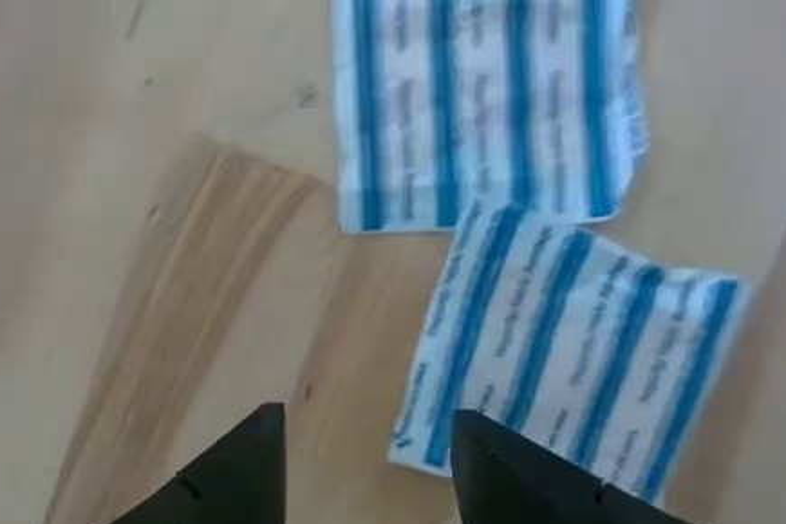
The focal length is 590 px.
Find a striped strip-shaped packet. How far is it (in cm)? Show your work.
Position in the image: (488, 93)
Edge pixels: (337, 116), (642, 108)
Apparent span = √((642 - 337)² + (116 - 108)²) = 305 px
Physical span ≈ 6.3 cm
Depth = focal length · physical span / apparent span = 590 · 6.3 / 305 = 12.2 cm
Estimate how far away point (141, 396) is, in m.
0.131
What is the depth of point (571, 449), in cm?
12.8
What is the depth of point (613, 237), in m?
0.124
